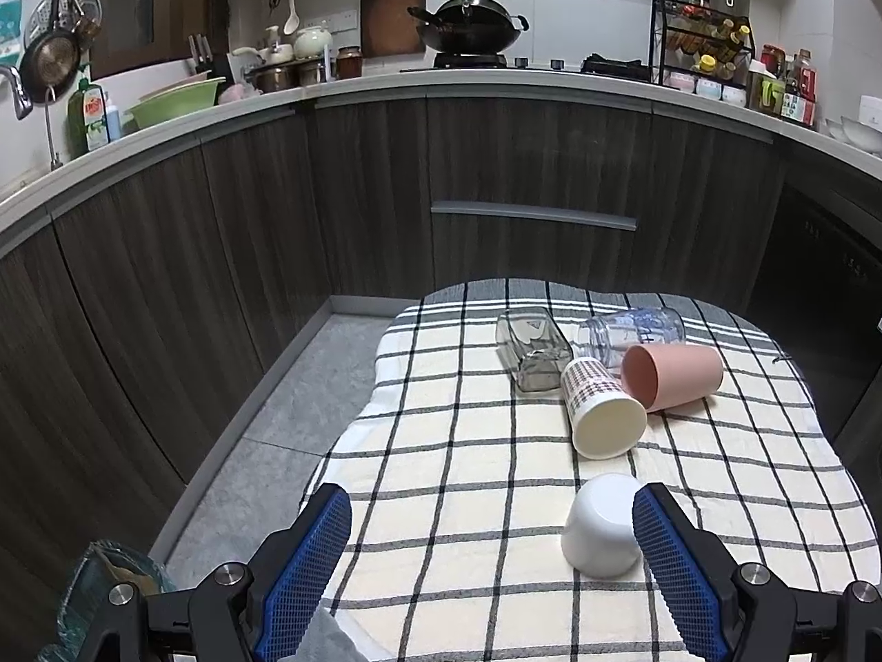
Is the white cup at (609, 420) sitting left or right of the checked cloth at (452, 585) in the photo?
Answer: Right
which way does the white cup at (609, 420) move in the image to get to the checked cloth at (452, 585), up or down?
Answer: Down
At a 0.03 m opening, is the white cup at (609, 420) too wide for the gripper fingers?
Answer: Yes
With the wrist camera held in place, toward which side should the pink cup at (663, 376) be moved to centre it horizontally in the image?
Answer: Left
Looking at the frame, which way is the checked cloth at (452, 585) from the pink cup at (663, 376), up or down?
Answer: Down
